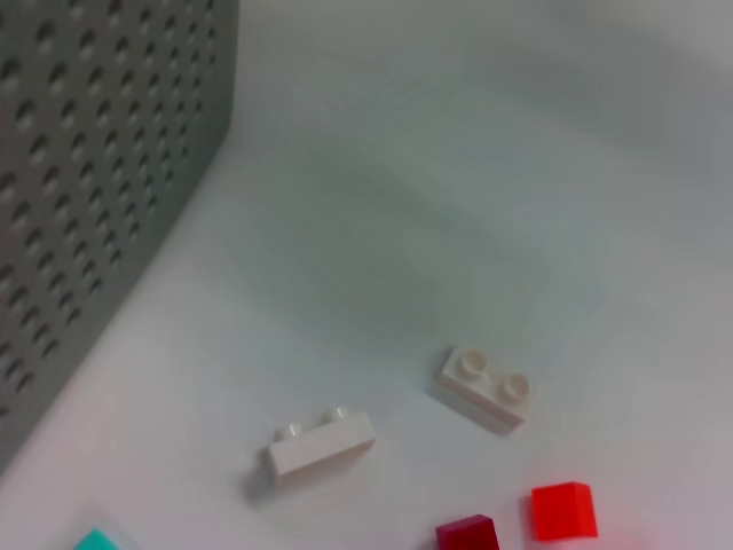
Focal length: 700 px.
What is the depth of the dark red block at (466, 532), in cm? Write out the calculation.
True size ~ 1.7 cm
Endpoints: (435, 532), (495, 532)
Apparent size = 495 - 435 = 60 px
Distance from the camera = focal length * true size / apparent size = 700 * 1.7 / 60 = 19.8 cm
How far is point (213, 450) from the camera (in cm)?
21.5
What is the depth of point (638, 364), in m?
0.25
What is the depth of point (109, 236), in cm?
18.8
